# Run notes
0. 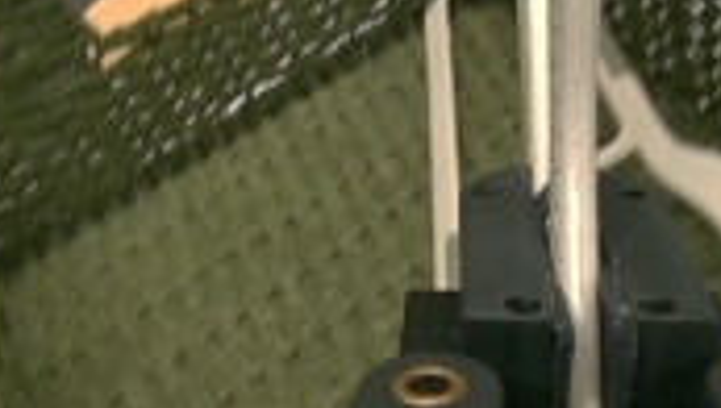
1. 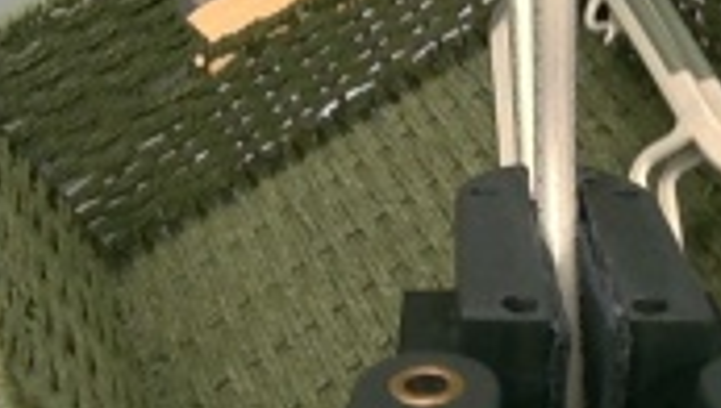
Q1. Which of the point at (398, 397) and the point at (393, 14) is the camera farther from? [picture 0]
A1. the point at (393, 14)

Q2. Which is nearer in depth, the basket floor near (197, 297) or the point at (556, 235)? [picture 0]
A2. the point at (556, 235)

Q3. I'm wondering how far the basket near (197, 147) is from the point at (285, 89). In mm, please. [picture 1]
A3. about 43 millimeters

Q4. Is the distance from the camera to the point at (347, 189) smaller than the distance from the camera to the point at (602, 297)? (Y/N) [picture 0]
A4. N

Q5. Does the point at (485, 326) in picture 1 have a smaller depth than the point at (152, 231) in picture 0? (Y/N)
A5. Y

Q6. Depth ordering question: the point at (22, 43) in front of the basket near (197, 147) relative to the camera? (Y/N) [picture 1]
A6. Y

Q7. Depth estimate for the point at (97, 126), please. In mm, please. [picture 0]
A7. about 354 millimeters

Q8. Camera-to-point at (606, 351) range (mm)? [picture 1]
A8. about 81 millimeters

